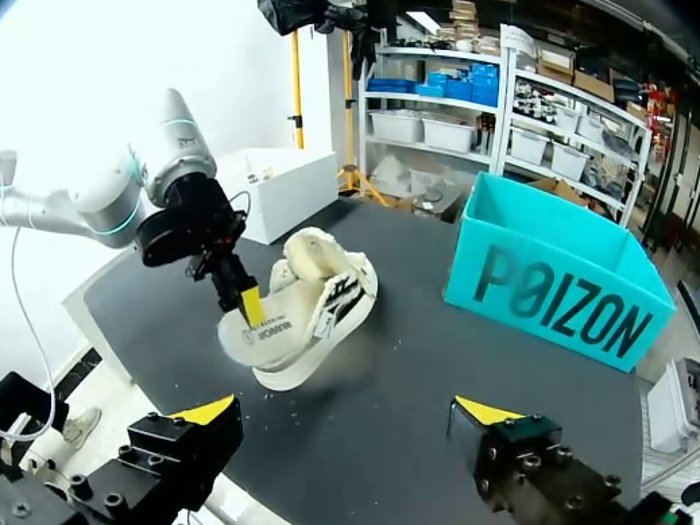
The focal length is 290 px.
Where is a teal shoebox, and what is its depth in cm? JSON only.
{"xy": [563, 286], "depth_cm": 31.5}
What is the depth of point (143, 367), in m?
0.357
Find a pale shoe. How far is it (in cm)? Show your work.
Pixel: (308, 313)
Endpoints: (270, 283), (339, 342)
Span in the image = sqrt((339 - 270)^2 + (342 - 283)^2) = 91 px
Physical span: about 11.7 cm
Distance = focal length * physical span / span in the image = 290 * 11.7 / 91 = 37.3 cm
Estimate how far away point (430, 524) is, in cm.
21.3
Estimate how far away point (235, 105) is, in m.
1.447
